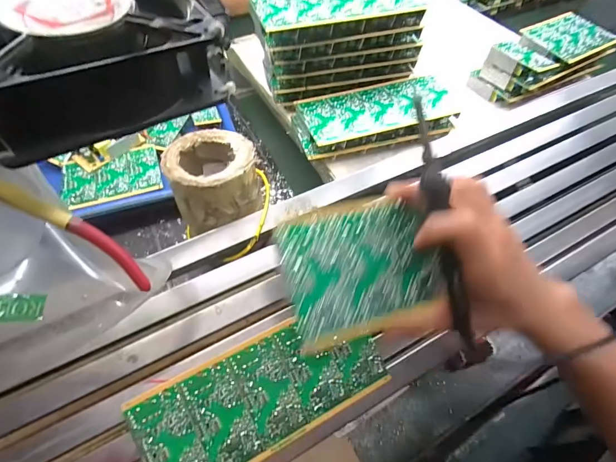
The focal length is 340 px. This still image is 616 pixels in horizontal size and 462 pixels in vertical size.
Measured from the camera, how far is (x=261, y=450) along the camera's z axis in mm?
290

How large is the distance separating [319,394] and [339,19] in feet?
1.396

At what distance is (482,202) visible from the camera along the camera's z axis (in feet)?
0.846

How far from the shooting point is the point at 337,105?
46.3cm

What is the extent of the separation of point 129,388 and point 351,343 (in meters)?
0.206

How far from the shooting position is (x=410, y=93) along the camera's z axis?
1.583 feet

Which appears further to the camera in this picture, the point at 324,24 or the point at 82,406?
the point at 324,24

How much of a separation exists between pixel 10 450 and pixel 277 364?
0.223 meters

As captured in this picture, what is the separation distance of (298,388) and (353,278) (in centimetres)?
12.8

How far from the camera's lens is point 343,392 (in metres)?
0.315

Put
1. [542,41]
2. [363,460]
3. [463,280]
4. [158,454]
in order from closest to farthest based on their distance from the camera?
[463,280], [158,454], [363,460], [542,41]

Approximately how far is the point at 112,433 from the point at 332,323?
227 millimetres

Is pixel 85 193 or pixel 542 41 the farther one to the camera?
pixel 542 41

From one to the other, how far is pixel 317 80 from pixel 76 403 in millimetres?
468

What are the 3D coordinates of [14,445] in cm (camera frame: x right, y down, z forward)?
(-24.0, 17.5, 27.5)

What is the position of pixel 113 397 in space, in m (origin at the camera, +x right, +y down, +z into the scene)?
(-0.173, 0.148, 0.300)

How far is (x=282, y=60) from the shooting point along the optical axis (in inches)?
17.46

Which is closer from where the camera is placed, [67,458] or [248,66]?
[67,458]

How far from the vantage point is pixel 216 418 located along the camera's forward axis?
11.32 inches

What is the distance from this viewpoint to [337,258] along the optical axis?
0.835 feet

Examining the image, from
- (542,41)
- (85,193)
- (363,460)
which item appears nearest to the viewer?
(363,460)

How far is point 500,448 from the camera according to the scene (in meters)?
0.651

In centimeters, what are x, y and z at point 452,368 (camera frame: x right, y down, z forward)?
(16.4, 15.7, 38.3)
